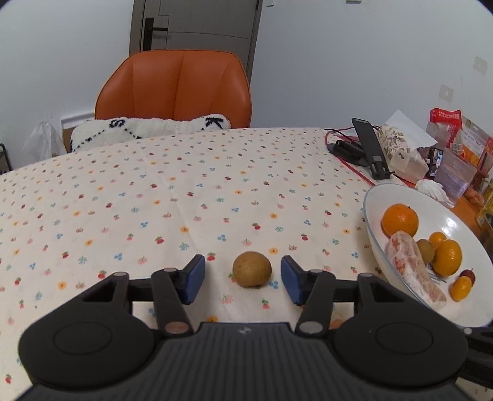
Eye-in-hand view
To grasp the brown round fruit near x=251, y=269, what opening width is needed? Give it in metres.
0.028 m
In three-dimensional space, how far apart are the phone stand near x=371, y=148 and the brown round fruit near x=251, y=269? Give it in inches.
13.0 in
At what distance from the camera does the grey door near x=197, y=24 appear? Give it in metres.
1.135 m
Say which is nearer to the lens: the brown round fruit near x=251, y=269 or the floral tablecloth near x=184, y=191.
the brown round fruit
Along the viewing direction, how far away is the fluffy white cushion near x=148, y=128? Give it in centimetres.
55.1 cm
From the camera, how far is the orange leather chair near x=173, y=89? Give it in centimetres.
61.9 cm
